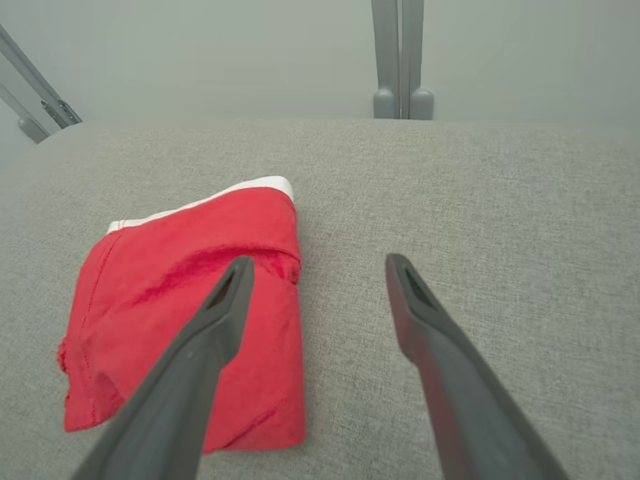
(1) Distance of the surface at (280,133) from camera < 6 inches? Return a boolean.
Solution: false
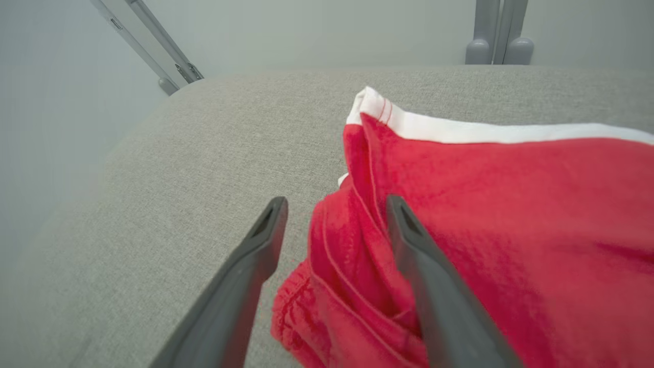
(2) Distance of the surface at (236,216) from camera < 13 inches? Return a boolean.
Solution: true
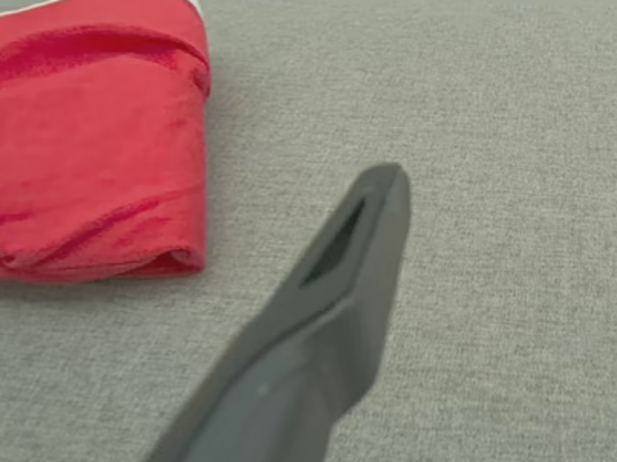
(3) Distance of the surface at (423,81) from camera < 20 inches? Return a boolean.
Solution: true
